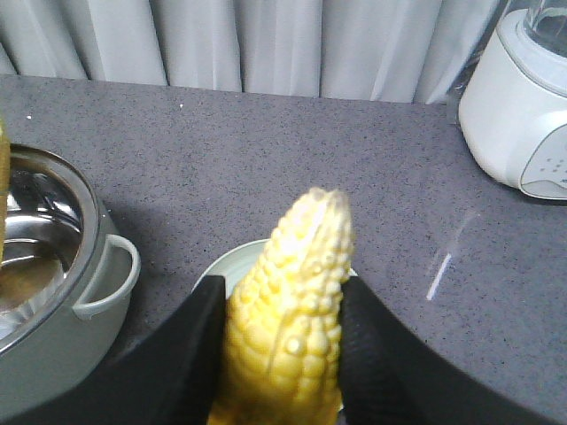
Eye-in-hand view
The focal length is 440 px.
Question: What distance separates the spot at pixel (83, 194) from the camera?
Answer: 42 cm.

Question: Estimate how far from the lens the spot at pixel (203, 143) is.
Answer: 65 cm.

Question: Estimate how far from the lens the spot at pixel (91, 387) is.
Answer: 7 cm.

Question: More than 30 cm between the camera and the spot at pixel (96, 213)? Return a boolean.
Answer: True

